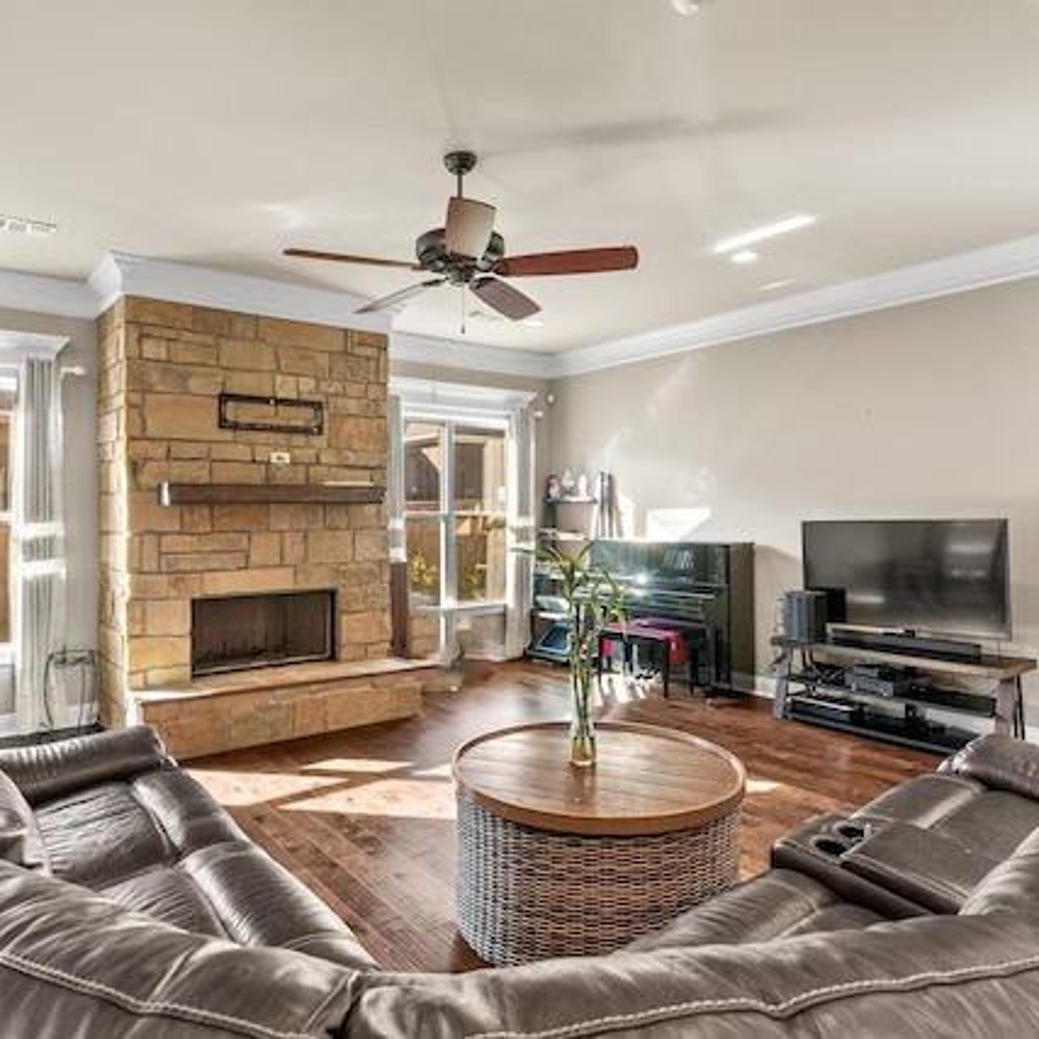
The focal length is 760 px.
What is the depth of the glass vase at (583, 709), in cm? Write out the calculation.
Endpoints: (583, 663), (583, 768)
Actual span ~ 35.0 cm
Apparent span = 768 - 663 = 105 px
Depth = focal length * actual span / apparent span = 760 * 35.0 / 105 = 253.3 cm
